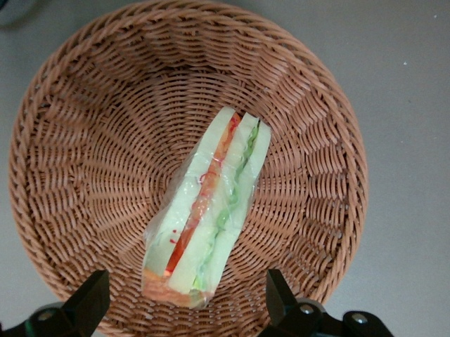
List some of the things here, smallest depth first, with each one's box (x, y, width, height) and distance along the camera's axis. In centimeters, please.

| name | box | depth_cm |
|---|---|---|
| wrapped sandwich | [142, 107, 129, 201] | 20.1 |
| brown wicker basket | [10, 0, 358, 336] | 24.6 |

